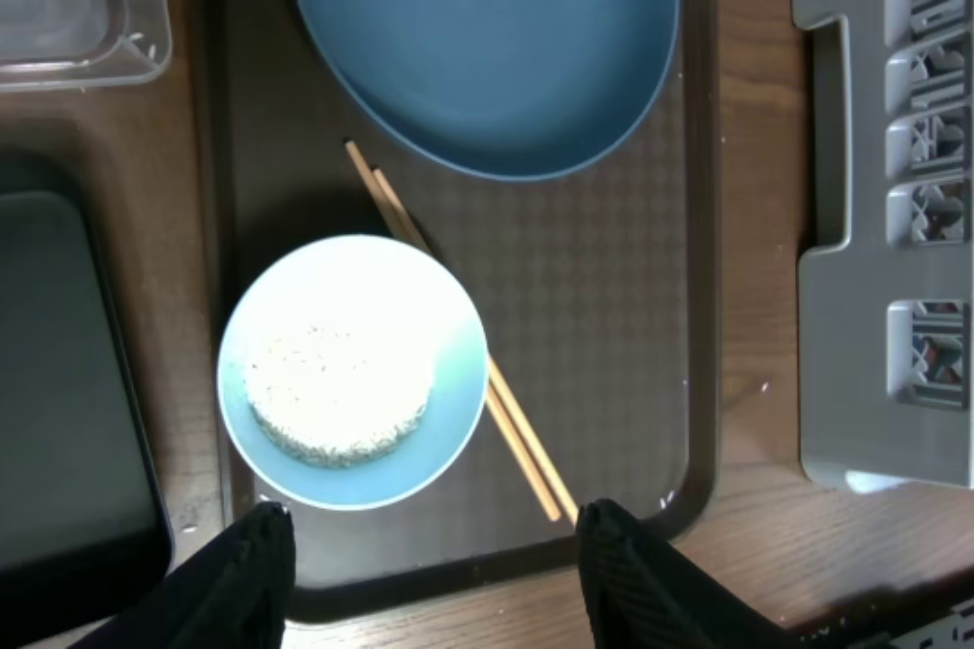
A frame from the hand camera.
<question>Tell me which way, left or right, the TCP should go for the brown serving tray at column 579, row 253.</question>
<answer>For the brown serving tray at column 579, row 253, it's right.</answer>
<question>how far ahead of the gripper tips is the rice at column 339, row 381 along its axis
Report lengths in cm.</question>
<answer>Around 17.6 cm forward.</answer>
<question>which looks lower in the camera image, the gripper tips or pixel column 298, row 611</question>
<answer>In the camera image, pixel column 298, row 611 appears lower than the gripper tips.</answer>
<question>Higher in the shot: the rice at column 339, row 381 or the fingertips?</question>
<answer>The rice at column 339, row 381 is higher in the shot.</answer>
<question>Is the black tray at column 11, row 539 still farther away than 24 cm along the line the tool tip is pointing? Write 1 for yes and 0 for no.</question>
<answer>0</answer>
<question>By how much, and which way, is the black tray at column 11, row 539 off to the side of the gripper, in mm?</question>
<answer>Just about 181 mm to the left.</answer>
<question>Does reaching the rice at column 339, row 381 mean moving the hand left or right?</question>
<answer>Left, no doubt.</answer>
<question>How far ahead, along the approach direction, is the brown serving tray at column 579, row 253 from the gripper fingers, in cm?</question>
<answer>It's 25.8 cm.</answer>
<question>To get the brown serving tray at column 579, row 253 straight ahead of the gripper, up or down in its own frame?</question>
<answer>Go down.</answer>
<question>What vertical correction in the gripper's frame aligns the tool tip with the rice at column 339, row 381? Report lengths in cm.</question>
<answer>The gripper should go 7.9 cm down.</answer>
